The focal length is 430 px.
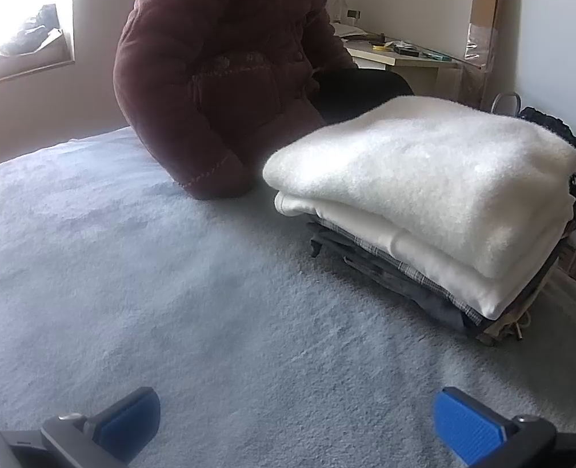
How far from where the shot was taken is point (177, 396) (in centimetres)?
41.6

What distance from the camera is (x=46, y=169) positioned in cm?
93.8

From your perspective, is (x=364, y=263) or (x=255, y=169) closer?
(x=364, y=263)

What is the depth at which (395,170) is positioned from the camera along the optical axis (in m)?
0.491

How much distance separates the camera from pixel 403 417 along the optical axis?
40.4 centimetres

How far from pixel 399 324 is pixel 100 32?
5.226ft

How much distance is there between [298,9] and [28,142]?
47.89 inches

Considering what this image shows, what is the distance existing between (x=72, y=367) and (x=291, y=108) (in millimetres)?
606

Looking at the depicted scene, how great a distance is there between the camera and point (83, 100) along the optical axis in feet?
4.904

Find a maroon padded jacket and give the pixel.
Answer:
[226,50]

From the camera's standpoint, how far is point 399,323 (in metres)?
0.528

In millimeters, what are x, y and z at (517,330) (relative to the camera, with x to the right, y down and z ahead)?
(318, 125, 519)

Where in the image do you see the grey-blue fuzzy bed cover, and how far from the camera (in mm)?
(123, 272), 593 mm

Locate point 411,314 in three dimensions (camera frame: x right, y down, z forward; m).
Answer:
(0.164, 0.105, 0.544)

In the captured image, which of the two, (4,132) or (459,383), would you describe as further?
(4,132)

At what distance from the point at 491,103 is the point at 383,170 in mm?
1551

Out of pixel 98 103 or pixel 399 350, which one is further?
pixel 98 103

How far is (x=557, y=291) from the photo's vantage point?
604mm

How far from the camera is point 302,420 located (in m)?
0.400
